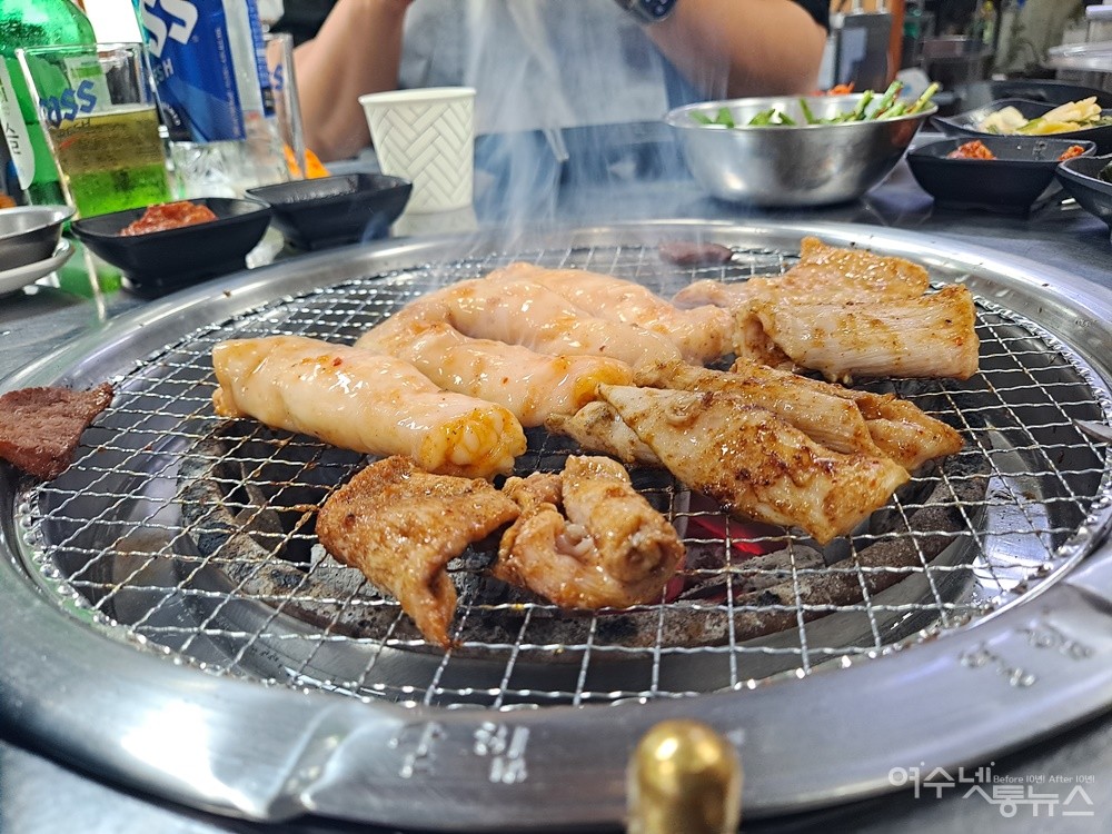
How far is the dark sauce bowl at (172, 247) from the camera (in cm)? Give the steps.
Opposite edges: (77, 240), (270, 209)
Actual size ≈ 10.1 cm
Size in the image = √((270 - 77)² + (240 - 209)²) = 195 px
Focal length ≈ 770 px
Depth = focal length · actual size / size in the image = 770 · 10.1 / 195 = 39.9 cm
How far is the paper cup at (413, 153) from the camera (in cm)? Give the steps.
Opposite edges: (417, 89), (417, 214)
Actual size ≈ 8.1 cm
Size in the image = 214 - 89 = 125 px
Depth = focal length · actual size / size in the image = 770 · 8.1 / 125 = 49.9 cm
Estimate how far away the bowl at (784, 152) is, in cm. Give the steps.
Opposite edges: (664, 120), (935, 110)
Actual size ≈ 16.9 cm
Size in the image = √((935 - 664)² + (120 - 110)²) = 271 px
Depth = focal length · actual size / size in the image = 770 · 16.9 / 271 = 48.0 cm
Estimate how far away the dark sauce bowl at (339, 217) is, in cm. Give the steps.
Opposite edges: (270, 210), (412, 190)
Actual size ≈ 8.2 cm
Size in the image = √((412 - 270)² + (210 - 190)²) = 143 px
Depth = focal length · actual size / size in the image = 770 · 8.2 / 143 = 44.2 cm
